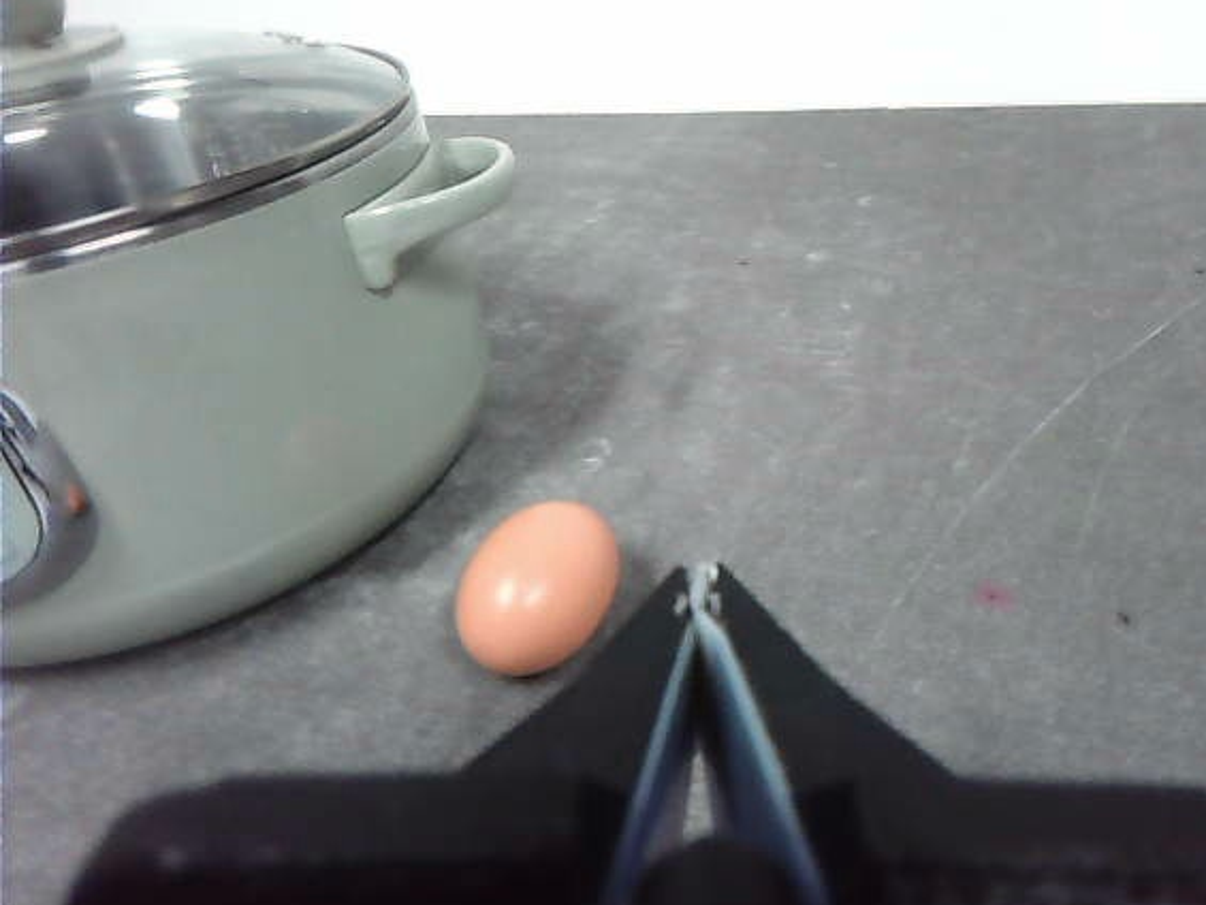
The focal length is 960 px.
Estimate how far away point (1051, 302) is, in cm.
45.7
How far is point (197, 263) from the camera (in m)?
0.25
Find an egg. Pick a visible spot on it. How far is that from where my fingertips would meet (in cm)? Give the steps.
Where the fingertips would meet: pixel (699, 590), depth: about 13.4 cm
Egg: pixel (538, 583), depth: about 27.6 cm
Forward = object depth - fingertip depth = 27.6 - 13.4 = 14.2 cm
Right of the fingertips: about -4.6 cm
Down from the fingertips: about 2.6 cm
Distance = sqrt(forward^2 + right^2 + down^2) = sqrt(14.2^2 + (-4.6)^2 + 2.6^2) = 15.2 cm
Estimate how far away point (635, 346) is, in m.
0.46
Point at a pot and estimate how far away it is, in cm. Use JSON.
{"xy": [216, 432], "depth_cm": 26.7}
